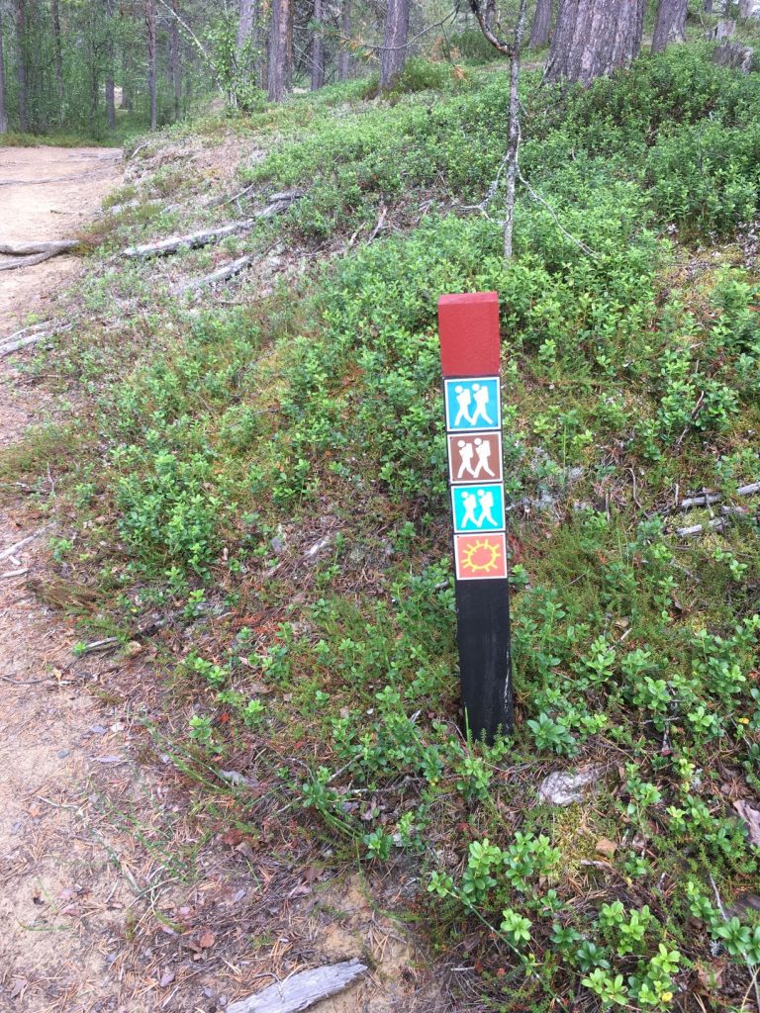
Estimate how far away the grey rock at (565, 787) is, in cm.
307.8
